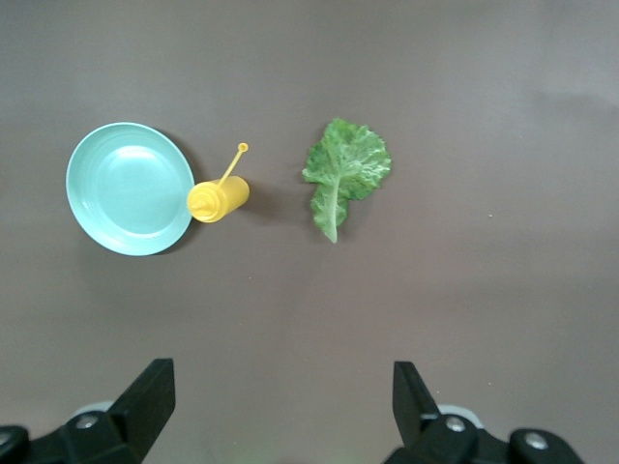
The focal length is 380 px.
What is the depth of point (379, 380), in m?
0.625
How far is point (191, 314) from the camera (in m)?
0.619
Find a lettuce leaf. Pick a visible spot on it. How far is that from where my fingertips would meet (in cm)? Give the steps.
Where the fingertips would meet: pixel (287, 369), depth ≈ 16.4 cm
Lettuce leaf: pixel (345, 173), depth ≈ 53.7 cm
Ahead = object depth − fingertip depth = 53.7 − 16.4 = 37.3 cm
Right of the fingertips ≈ 5.9 cm
Down from the fingertips ≈ -14.6 cm
Distance = √(ahead² + right² + down²) = √(37.3² + 5.9² + (-14.6)²) = 40.5 cm
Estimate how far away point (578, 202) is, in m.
0.547
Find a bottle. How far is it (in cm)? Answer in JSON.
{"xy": [220, 196], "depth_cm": 43.1}
